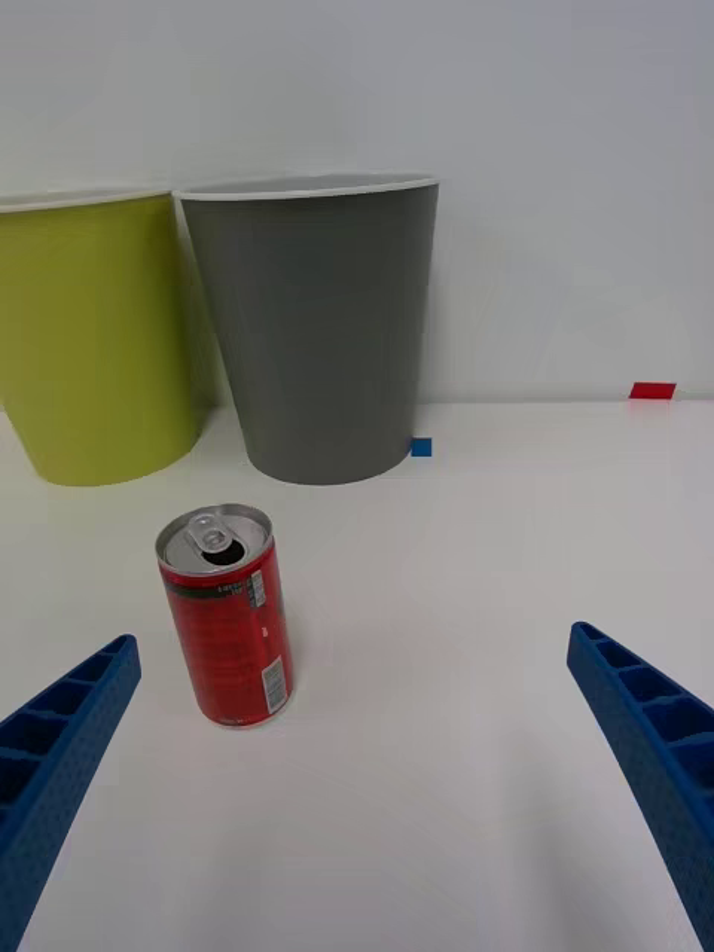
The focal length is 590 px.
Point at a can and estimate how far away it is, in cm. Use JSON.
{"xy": [225, 622], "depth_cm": 25.4}
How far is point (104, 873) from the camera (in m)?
0.235
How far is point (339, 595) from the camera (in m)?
0.376
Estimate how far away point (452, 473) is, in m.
0.505
